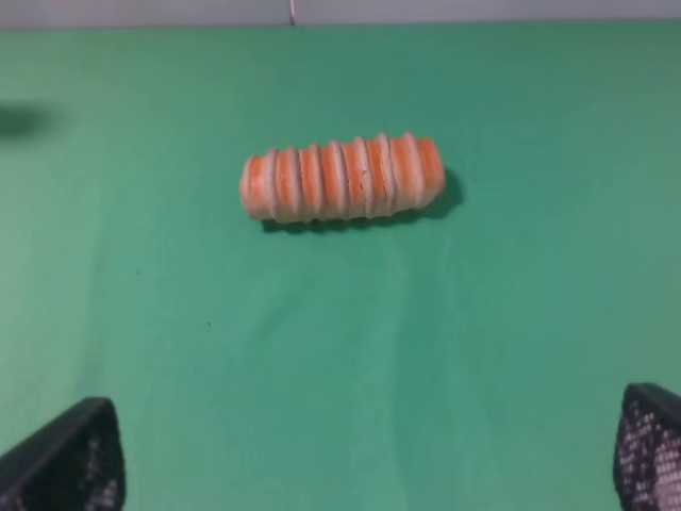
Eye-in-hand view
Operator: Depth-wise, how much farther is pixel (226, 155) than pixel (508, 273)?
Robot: 9 centimetres
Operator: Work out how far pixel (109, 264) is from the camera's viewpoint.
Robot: 47 centimetres
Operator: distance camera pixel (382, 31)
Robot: 66 centimetres
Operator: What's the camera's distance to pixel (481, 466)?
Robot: 36 centimetres
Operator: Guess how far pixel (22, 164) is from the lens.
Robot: 54 centimetres
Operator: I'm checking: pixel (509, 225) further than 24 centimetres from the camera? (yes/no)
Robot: yes
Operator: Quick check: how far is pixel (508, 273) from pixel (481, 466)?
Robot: 14 centimetres
